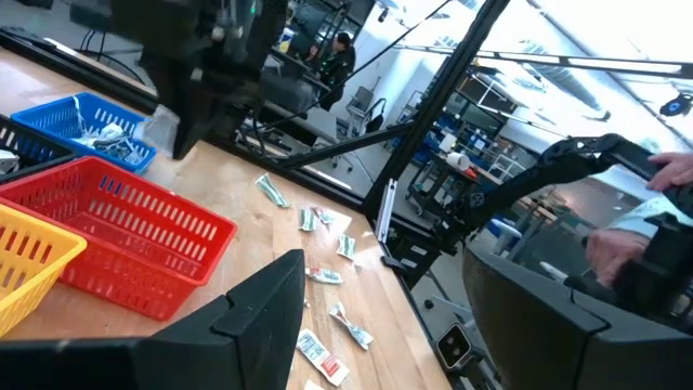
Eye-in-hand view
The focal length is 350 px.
Quick check: how far is the surface at (474, 126) from the surface at (173, 85), in m? A rough figure will do.

4.2m

Distance from camera to the surface at (583, 20) minus distance to the surface at (448, 333): what is it, in m? A rough figure will do.

3.0m

Could you tell me how far apart the surface at (457, 15) and the surface at (463, 22) really are, in m? A rough figure will do.

0.1m

Tell me the distance between the surface at (448, 333) and the surface at (445, 315). I need it in m. A rough figure will do.

2.4m

